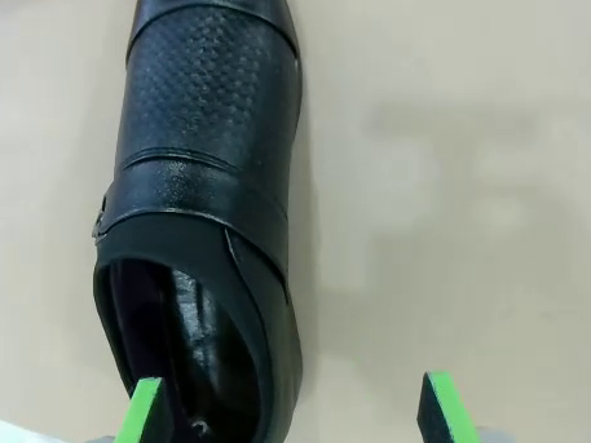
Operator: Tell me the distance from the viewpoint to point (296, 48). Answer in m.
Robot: 0.211
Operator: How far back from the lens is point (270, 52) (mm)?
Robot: 187
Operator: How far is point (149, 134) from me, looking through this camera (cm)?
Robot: 17.0
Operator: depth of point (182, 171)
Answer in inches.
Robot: 6.4
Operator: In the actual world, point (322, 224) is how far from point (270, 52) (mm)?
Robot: 89
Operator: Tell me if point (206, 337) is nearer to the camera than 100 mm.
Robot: no
